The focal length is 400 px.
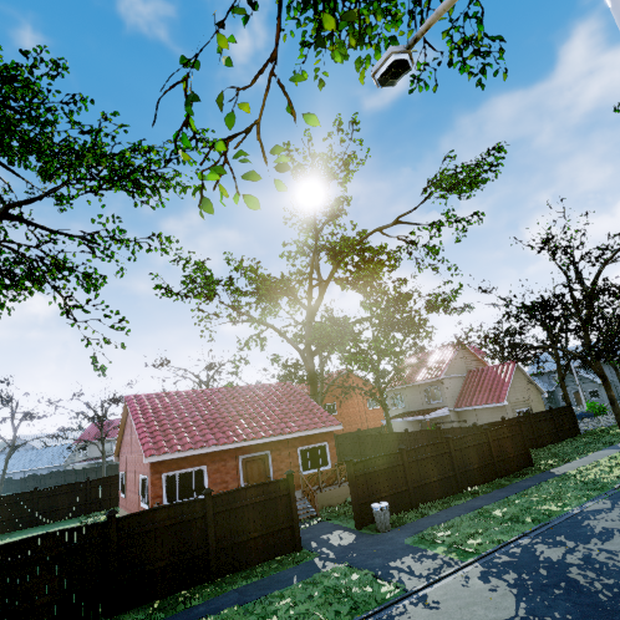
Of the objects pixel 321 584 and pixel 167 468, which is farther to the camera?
pixel 167 468

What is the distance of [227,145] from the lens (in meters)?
3.86

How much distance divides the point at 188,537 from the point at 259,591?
8.98 ft

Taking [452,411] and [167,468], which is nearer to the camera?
[167,468]

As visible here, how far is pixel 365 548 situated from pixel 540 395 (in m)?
30.4

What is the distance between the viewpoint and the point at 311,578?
11.5 m

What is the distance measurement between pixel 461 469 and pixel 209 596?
12570 mm

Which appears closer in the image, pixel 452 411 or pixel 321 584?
pixel 321 584

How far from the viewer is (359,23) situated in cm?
627

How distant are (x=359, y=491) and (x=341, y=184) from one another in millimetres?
19896

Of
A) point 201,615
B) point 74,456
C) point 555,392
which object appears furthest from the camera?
point 74,456

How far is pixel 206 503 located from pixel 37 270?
14.9m

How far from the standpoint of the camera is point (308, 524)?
16.8m

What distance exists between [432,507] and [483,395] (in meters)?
21.2

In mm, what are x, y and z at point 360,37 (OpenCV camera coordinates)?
(831, -4450, 6434)

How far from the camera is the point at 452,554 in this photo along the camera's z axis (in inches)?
466

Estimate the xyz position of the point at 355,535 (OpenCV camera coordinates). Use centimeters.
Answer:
(168, 828, 1469)

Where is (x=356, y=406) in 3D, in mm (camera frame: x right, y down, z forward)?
(6057, 12403, 51260)

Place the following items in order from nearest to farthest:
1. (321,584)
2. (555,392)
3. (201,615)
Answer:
(201,615)
(321,584)
(555,392)

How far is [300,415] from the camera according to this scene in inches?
916

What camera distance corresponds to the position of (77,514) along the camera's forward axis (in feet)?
97.0

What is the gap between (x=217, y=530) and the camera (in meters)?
12.8

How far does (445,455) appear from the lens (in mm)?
18763
